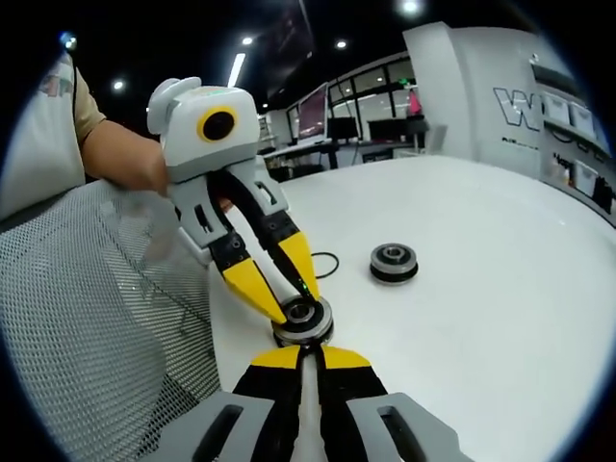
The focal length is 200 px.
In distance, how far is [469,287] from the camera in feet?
0.446

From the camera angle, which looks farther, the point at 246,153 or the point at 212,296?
the point at 212,296

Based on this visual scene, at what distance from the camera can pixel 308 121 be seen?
0.791m

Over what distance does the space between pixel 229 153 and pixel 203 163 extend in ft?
0.060

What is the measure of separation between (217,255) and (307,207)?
27.3 centimetres

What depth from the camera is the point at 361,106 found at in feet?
10.580

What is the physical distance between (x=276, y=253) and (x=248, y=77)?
13.374ft

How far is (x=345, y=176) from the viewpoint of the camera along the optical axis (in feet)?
1.895

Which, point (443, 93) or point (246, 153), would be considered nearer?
point (246, 153)

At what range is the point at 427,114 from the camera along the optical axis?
5.484 ft

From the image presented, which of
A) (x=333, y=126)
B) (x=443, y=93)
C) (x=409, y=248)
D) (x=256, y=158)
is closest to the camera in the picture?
(x=256, y=158)

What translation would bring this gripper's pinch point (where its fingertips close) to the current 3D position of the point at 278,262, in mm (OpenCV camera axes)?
(-27, -49, 23)

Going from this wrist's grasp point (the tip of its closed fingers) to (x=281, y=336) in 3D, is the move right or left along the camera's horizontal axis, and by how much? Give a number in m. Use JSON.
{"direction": "left", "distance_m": 0.022}

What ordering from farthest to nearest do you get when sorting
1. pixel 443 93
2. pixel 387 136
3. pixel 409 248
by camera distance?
pixel 387 136
pixel 443 93
pixel 409 248

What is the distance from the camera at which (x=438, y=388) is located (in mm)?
77

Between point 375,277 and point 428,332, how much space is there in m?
0.073

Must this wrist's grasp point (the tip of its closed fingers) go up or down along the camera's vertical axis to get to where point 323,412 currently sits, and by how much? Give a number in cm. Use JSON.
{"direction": "down", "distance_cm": 1.9}

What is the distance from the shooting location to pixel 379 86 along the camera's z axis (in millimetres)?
2624

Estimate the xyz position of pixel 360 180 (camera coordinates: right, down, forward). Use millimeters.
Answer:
(132, -170, 508)

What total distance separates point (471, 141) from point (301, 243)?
7.792 ft

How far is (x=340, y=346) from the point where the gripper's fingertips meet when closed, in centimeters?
1.7

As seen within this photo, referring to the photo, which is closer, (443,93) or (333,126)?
(443,93)

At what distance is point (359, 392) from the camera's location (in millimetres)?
62

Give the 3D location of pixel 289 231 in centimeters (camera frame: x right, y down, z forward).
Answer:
(-1.5, -0.9, 14.2)

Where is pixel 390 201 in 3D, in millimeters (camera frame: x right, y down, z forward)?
(143, -77, 340)

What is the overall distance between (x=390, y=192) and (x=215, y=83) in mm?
3802

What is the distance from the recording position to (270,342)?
0.134m
